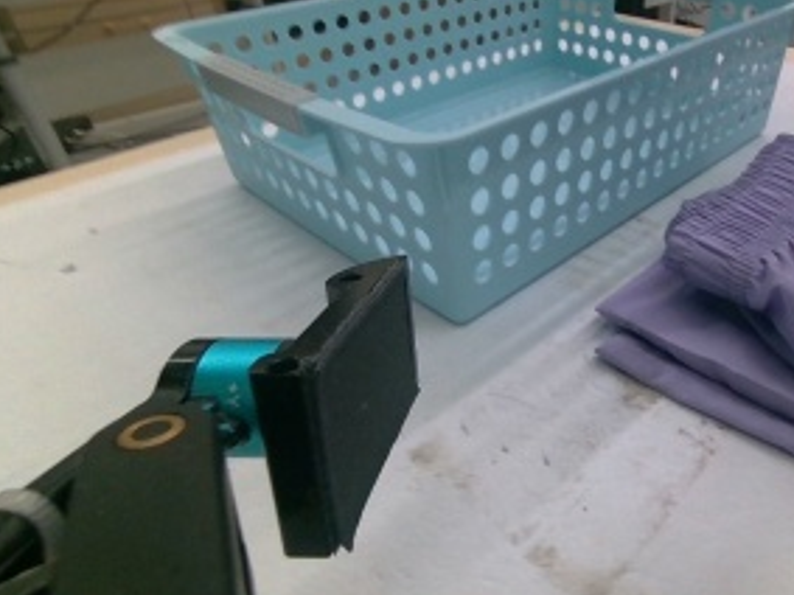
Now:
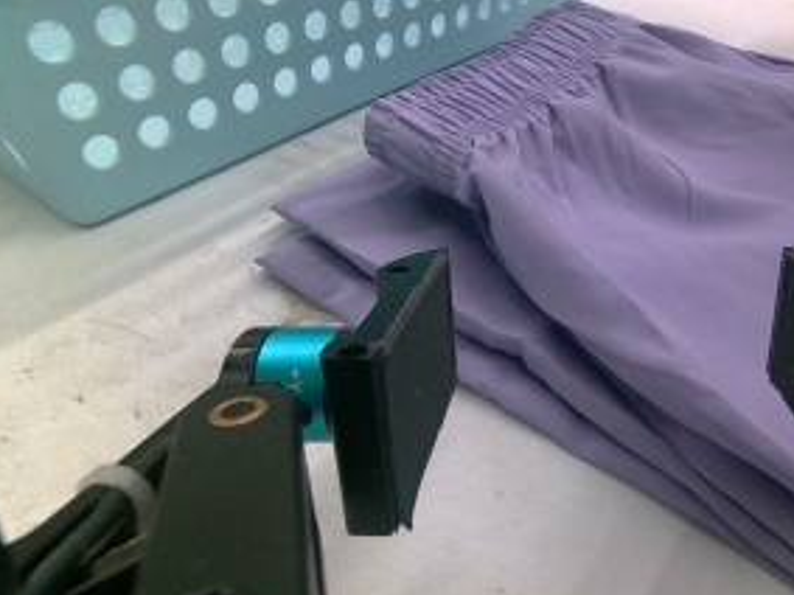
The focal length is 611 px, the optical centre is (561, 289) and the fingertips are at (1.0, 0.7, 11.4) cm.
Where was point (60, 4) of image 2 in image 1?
[489, 176]
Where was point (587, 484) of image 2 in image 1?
out of view
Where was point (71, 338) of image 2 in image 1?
[482, 405]
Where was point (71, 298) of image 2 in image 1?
[472, 377]
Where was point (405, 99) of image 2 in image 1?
[693, 226]
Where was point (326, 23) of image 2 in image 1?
[612, 167]
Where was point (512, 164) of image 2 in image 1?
out of view
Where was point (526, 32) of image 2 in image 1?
[757, 164]
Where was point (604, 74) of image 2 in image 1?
out of view
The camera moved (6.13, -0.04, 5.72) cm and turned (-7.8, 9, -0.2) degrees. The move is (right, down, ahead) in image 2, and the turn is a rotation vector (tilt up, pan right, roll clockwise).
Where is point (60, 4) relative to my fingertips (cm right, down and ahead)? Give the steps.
Match in image 1: (489, 176)
Lens distortion: small
With the camera's turn undone = (489, 176) rotated by (7.8, -9, 0.2) degrees = (385, 81)
Parallax in x = 385 − 60 = 325 px
Pixels from centre = 385 − 561 = -176 px
Depth = (focal length × move right − pixels from centre × move ahead) ÷ parallax = (611 × 6.13 − (-176) × 5.72) ÷ 325 = (3745.43 − (-1006.72)) ÷ 325 = 4752.15 ÷ 325 = 14.6 cm
Right of the camera ≈ -12.1 cm
Down from the camera ≈ -6.9 cm
Offset = (right, down, depth) − fingertips = (-12.1, -6.9, 14.6) − (1.0, 0.7, 11.4) = (-13.1, -7.6, 3.2) cm
Between the fingers? no
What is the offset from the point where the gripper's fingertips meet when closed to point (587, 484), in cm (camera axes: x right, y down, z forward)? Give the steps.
Match in image 1: out of view, so can't triangulate
Depth by eye ≈ 13.8 cm
Right of the camera = (x − centre x) × depth ÷ focal length = (587 − 561) × 13.8 ÷ 611 = 0.6 cm
Down from the camera = (y − centre y) × depth ÷ focal length = (484 − 289) × 13.8 ÷ 611 = 4.4 cm
Offset = (right, down, depth) − fingertips = (0.6, 4.4, 13.8) − (1.0, 0.7, 11.4) = (-0.4, 3.7, 2.4) cm
Between the fingers? no
